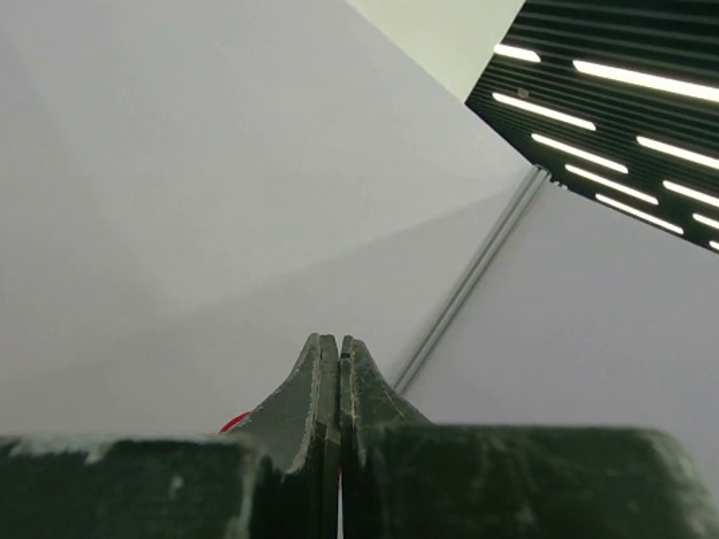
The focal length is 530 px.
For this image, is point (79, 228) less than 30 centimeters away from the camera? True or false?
false

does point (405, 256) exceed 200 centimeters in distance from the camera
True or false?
false

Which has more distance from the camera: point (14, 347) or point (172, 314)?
point (172, 314)

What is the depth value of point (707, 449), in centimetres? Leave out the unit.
76.6

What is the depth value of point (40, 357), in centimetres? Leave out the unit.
73.2

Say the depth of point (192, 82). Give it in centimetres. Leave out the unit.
68.9

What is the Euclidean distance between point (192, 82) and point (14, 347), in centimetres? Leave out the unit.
43.6

